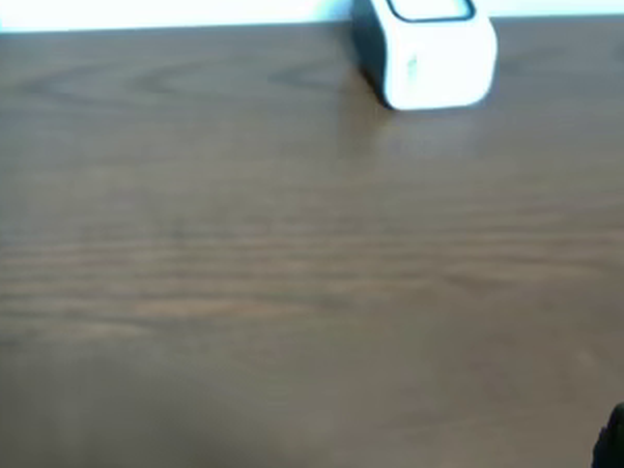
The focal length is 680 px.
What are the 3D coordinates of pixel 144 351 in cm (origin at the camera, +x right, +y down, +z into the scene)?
(-8.2, 5.7, 32.8)

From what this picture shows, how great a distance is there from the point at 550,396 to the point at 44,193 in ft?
1.006

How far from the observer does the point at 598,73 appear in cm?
60.9

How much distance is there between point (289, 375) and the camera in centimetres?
32.8

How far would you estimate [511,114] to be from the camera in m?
0.539

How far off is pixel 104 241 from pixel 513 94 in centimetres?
35.9

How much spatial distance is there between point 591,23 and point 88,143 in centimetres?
52.6

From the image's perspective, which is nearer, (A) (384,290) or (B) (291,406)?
(B) (291,406)

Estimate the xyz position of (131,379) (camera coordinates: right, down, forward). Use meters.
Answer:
(-0.085, 0.068, 0.315)

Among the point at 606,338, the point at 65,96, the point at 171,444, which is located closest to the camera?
the point at 171,444

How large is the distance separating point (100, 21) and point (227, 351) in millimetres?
378

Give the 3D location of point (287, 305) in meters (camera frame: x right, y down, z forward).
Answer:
(-0.014, 0.038, 0.361)

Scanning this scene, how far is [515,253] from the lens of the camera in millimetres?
414

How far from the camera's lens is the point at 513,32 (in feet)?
2.158

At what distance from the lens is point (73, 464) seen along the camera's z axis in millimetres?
281

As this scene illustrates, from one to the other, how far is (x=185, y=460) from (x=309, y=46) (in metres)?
0.405

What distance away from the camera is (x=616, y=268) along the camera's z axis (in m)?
0.415

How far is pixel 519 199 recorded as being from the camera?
0.455 metres

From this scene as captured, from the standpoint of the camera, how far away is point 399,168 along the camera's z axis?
46.7 centimetres

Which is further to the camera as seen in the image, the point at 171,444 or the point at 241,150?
the point at 241,150

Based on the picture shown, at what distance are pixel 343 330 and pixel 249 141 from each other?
175 millimetres

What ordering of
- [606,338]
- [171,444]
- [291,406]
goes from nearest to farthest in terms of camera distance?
[171,444]
[291,406]
[606,338]

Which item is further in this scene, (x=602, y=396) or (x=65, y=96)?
(x=65, y=96)
